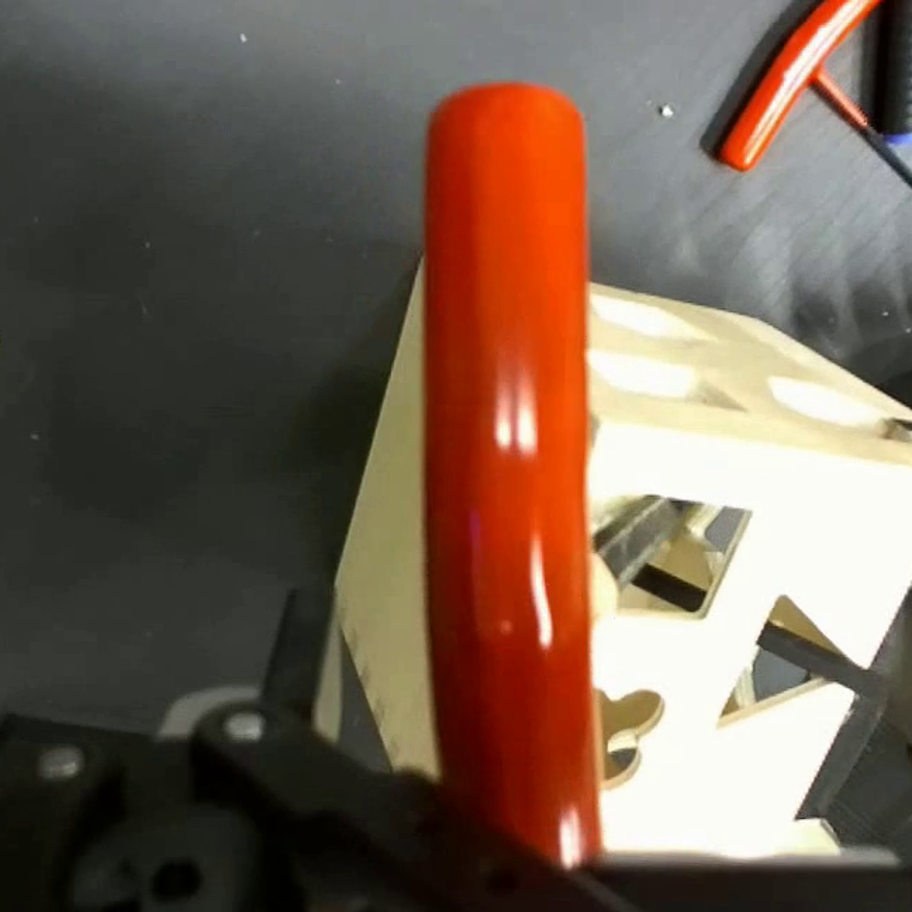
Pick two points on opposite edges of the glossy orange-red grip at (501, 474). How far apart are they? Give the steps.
Real span ≈ 1.7 cm
Opposite edges: (426, 476), (585, 473)
Span in pixels = √((585 − 426)² + (476 − 473)²) = 159 px
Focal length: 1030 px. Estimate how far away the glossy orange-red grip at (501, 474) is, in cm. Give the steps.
Depth = focal length × real span ÷ span in pixels = 1030 × 1.7 ÷ 159 = 11.0 cm
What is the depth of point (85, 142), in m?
0.30
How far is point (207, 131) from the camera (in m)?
0.30
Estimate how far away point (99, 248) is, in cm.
31.2
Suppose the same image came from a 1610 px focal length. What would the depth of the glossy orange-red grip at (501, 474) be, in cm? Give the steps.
Depth = focal length × real span ÷ span in pixels = 1610 × 1.7 ÷ 159 = 17.2 cm
